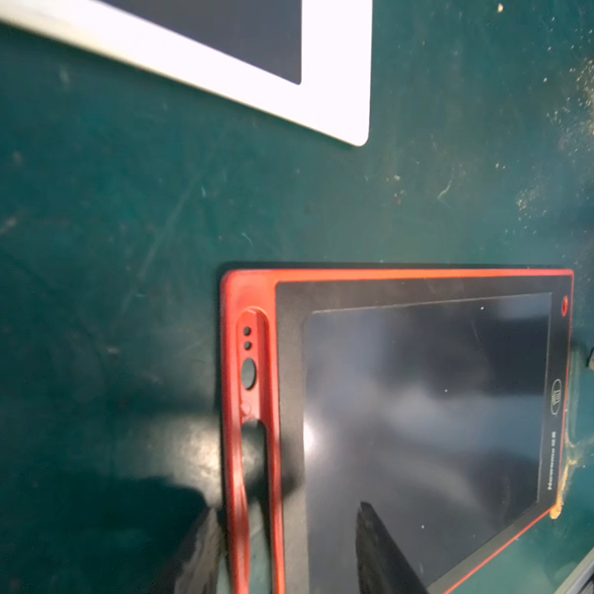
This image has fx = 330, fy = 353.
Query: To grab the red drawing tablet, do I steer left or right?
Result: Right
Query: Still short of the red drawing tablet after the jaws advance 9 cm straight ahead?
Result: No
